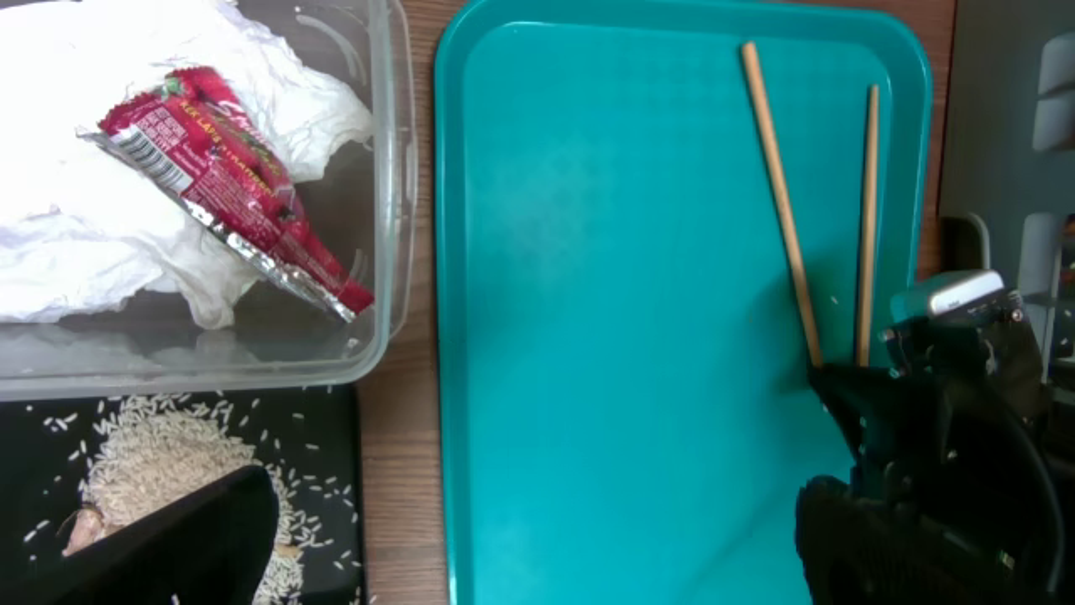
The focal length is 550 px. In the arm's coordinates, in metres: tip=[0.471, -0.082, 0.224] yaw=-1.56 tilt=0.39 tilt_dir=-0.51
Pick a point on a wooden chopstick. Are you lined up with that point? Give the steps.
Wooden chopstick: pixel (751, 64)
Where the gripper would land: (459, 316)
Gap right in the image ≈ 0.173 m
Gap up in the image ≈ 0.148 m
Image right, in the arm's axes = (cos(yaw), sin(yaw)) = (cos(-1.56), sin(-1.56)) = (0.011, -1.000)
Image up, in the arm's axes = (-sin(yaw), cos(yaw)) = (1.000, 0.011)
Move = gap right × image right + gap up × image up = 0.173 × (0.011, -1.000) + 0.148 × (1.000, 0.011) = (0.150, -0.171) m
New position = tip + move = (0.471, -0.082) + (0.150, -0.171) = (0.621, -0.253) m
Distance to move = √(0.150² + (-0.171)²) = 0.227 m
Lined up (within 0.02 m)? 0.227 ≥ 0.02, so no
